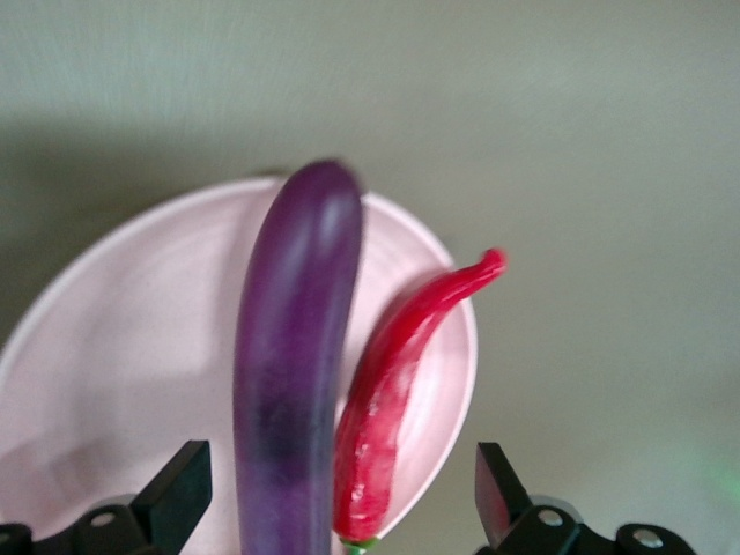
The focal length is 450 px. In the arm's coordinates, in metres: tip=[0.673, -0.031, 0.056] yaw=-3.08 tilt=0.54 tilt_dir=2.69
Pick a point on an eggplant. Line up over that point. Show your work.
Eggplant: pixel (290, 383)
Where the gripper would land: (330, 429)
Gap right in the picture ≈ -0.014 m
Gap up in the picture ≈ 0.026 m
Picture right, in the arm's axes = (cos(yaw), sin(yaw)) = (cos(-3.08), sin(-3.08)) = (-0.998, -0.062)
Picture up, in the arm's axes = (-sin(yaw), cos(yaw)) = (0.062, -0.998)
Move = gap right · picture right + gap up · picture up = -0.014 · (-0.998, -0.062) + 0.026 · (0.062, -0.998) = (0.016, -0.025) m
New position = tip + move = (0.673, -0.031) + (0.016, -0.025) = (0.689, -0.056) m
Distance to move = √(0.016² + (-0.025)²) = 0.030 m
Lined up already (within 0.02 m)? 0.030 ≥ 0.02, so no
